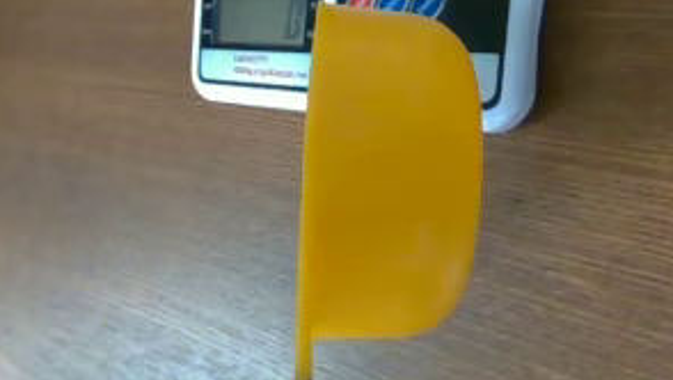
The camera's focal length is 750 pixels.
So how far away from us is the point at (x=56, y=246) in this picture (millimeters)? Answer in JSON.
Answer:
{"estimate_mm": 407}
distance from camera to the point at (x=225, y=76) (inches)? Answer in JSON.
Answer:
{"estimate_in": 12.0}
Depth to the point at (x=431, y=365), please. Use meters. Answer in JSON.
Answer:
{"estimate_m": 0.254}
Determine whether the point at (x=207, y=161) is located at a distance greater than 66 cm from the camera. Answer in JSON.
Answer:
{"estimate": false}
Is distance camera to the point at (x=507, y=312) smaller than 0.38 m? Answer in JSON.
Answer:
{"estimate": true}
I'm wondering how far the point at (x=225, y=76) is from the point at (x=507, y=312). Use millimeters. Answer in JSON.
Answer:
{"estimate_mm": 147}
